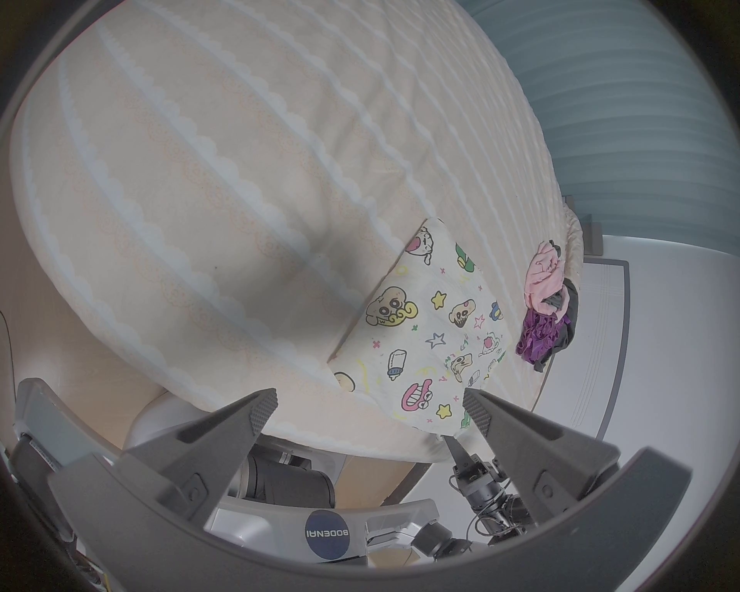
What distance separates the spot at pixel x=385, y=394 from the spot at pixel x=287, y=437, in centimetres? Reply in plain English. Around 12.1cm, point to point.
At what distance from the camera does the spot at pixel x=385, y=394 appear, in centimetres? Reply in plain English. Estimated at 19.6cm.
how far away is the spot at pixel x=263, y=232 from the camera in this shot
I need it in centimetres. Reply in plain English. It's roughly 14.7cm from the lens.
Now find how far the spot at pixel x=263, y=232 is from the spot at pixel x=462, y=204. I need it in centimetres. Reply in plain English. My estimate is 27.6cm.
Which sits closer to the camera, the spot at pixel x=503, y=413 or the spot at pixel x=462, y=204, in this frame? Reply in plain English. That would be the spot at pixel x=503, y=413.
